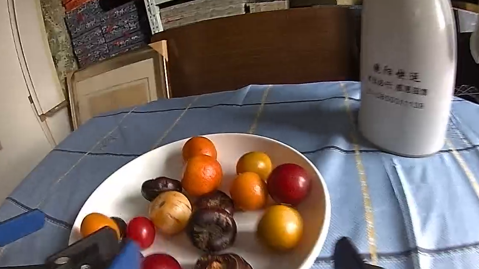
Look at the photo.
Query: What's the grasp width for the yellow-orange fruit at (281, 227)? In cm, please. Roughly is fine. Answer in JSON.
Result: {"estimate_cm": 4}
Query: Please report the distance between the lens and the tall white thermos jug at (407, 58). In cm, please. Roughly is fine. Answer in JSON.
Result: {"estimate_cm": 23}
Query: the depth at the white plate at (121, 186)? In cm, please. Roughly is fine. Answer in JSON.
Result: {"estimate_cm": 31}
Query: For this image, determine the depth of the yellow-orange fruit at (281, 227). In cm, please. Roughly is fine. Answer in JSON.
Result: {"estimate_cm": 20}
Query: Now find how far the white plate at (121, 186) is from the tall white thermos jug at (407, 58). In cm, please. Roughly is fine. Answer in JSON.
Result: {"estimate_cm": 38}
